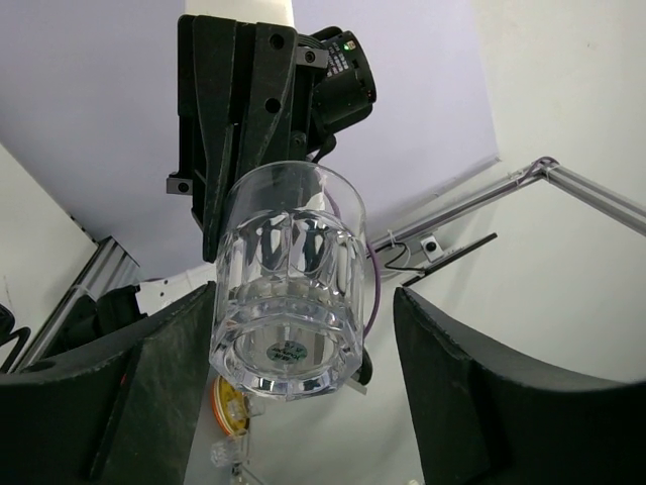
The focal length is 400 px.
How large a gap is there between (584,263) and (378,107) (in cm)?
83.9

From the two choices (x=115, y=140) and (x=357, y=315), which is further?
(x=115, y=140)

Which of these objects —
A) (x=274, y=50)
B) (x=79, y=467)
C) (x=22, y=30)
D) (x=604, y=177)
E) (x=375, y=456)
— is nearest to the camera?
(x=79, y=467)

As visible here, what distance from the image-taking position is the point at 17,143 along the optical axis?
724 millimetres

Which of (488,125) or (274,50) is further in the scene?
(488,125)

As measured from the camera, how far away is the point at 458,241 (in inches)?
41.91

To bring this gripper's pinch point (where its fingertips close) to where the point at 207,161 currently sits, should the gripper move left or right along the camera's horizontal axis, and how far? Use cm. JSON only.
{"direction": "left", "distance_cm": 4.4}

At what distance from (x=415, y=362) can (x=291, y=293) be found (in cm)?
4.1

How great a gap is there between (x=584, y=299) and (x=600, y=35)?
78.5 centimetres

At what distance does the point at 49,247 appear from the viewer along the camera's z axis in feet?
2.230

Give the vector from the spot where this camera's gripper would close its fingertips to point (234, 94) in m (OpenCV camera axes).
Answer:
(-0.036, -0.091, 0.043)

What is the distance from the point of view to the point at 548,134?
0.946m

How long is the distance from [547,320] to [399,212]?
71.4 cm

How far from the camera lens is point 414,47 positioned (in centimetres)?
77.0

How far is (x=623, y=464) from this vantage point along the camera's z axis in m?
0.040

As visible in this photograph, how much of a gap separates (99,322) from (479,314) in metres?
1.034

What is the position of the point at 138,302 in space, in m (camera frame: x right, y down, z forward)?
(-0.269, 0.085, 0.578)

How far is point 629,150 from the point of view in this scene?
1.003 metres

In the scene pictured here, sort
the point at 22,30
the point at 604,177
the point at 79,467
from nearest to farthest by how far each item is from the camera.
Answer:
the point at 79,467, the point at 22,30, the point at 604,177

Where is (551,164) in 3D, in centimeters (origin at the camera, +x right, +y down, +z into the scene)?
(49.4, -17.4, 84.1)

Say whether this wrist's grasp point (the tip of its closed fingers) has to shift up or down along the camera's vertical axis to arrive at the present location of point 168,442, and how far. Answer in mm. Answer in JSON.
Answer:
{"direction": "down", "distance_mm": 32}

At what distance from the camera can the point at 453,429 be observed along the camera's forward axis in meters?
0.080

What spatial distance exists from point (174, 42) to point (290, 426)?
1158 millimetres

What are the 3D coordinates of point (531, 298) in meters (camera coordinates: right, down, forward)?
(0.648, 0.165, 1.213)

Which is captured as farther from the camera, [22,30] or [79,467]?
[22,30]

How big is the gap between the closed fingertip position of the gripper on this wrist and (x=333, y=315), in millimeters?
29

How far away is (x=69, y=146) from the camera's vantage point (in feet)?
2.432
